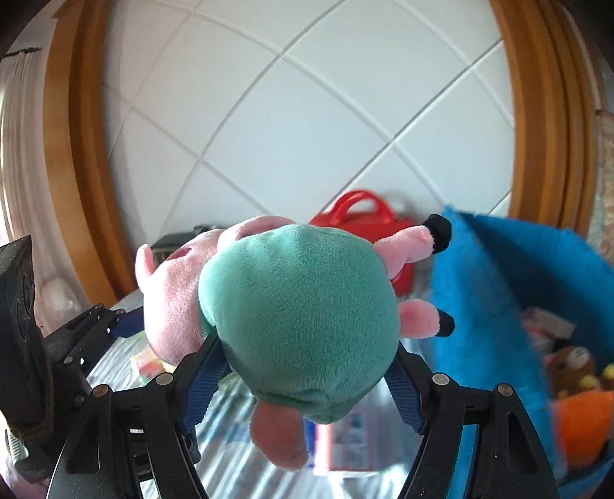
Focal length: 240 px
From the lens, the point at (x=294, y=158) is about 26.8 inches away.
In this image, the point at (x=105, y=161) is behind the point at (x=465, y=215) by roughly 7.6 inches.
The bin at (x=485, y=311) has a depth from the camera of 8.4 inches.
